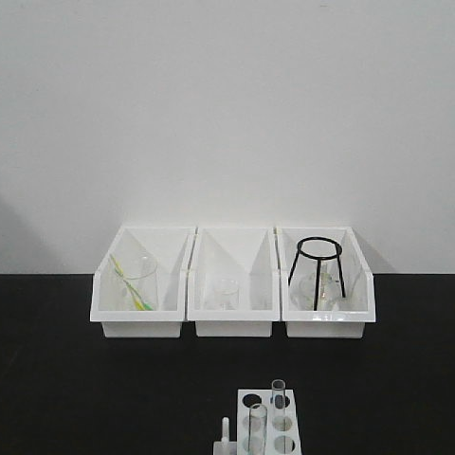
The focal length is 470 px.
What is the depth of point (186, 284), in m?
0.785
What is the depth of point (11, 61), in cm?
82.7
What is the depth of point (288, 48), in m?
0.817
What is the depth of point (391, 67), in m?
0.834
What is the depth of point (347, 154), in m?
0.891
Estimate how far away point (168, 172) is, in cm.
90.8
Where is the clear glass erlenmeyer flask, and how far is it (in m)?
(319, 290), 0.872 m
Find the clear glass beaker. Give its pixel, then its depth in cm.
(142, 270), 97.1 cm
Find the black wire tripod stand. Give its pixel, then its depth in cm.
(300, 253), 95.4 cm
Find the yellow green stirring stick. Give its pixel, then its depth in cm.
(137, 299), 86.3 cm
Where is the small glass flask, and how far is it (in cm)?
(226, 298), 89.7 cm
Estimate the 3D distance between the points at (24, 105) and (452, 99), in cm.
78.9
